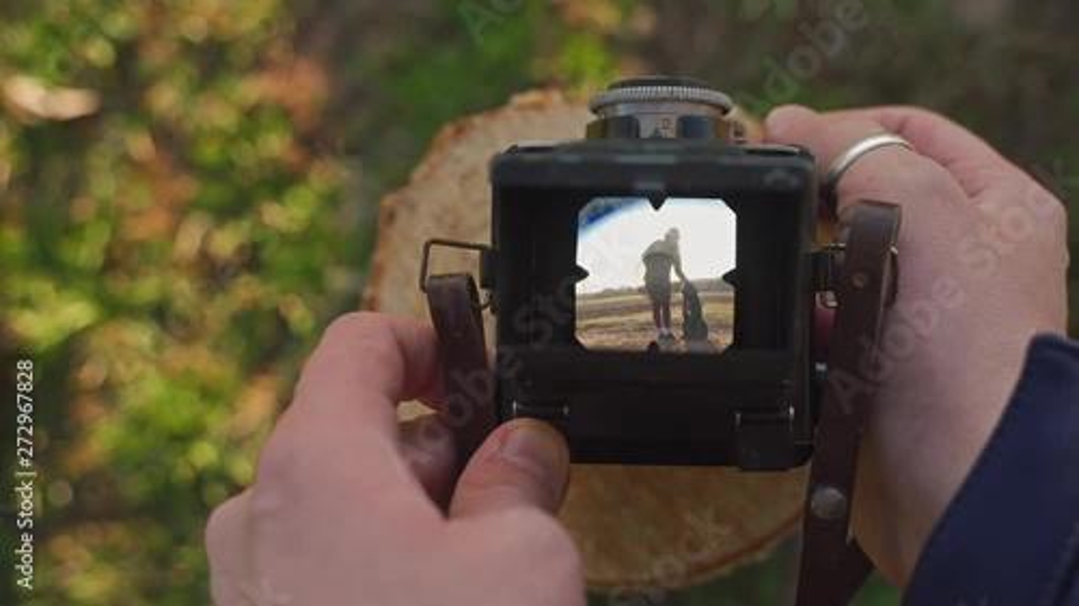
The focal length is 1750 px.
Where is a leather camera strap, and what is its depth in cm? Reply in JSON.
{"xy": [849, 408], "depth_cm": 36.7}
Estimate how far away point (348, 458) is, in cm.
33.3
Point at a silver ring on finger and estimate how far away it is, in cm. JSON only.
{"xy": [849, 160], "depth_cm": 41.0}
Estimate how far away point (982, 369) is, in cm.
38.1
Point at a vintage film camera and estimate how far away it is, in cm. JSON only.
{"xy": [624, 303], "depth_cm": 34.9}
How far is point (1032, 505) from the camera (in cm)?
33.4
